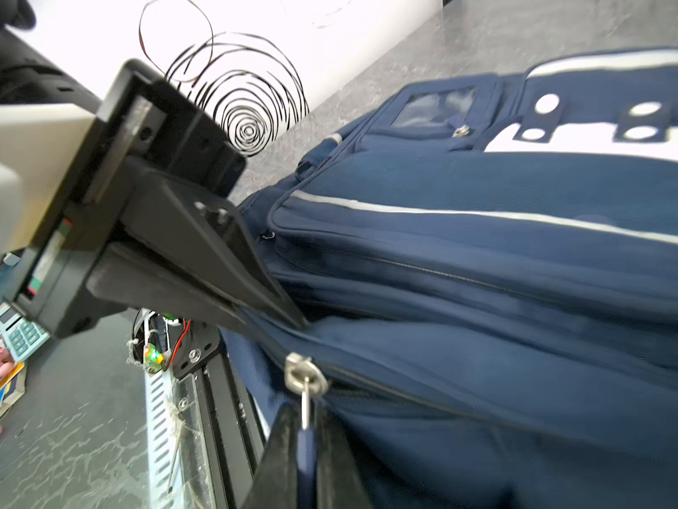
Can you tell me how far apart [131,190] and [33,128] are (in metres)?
0.027

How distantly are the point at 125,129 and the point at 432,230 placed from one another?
5.13 inches

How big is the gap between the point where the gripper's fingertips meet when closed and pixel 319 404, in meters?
0.014

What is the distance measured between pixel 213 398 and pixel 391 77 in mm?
572

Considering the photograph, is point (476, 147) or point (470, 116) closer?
point (476, 147)

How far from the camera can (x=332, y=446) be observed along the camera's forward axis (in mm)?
70

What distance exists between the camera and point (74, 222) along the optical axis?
0.089 metres

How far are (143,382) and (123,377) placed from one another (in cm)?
4.5

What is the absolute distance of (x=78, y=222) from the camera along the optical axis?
0.089 meters

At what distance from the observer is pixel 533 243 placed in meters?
0.118

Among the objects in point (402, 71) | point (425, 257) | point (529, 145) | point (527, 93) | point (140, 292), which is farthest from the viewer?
point (402, 71)

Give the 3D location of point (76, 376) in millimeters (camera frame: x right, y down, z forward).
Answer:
(-403, 175, 389)

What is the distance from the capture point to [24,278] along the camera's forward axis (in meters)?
0.090

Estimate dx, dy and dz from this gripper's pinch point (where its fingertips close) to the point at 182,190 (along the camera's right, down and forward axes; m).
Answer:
(-0.047, -0.072, 0.007)

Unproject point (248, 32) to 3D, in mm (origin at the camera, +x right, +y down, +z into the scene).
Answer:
(-174, -391, 517)

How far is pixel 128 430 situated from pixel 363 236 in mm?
370

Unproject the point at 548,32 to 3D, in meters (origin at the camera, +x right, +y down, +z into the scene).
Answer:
(0.302, -0.306, 0.457)

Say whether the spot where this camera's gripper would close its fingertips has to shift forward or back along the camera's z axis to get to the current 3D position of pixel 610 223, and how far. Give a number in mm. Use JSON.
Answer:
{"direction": "forward", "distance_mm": 44}

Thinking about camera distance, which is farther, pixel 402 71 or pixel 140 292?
pixel 402 71

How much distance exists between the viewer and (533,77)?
0.902 feet

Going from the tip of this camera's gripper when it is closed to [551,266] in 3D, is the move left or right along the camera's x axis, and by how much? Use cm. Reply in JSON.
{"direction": "right", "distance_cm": 8.5}

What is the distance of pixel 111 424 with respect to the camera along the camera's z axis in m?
0.321

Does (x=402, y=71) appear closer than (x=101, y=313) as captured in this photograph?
No

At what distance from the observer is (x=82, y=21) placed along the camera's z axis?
0.391 metres

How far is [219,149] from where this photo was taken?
0.134 metres

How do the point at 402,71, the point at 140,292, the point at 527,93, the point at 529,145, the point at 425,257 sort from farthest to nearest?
the point at 402,71, the point at 527,93, the point at 529,145, the point at 425,257, the point at 140,292

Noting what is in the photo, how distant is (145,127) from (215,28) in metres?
0.536
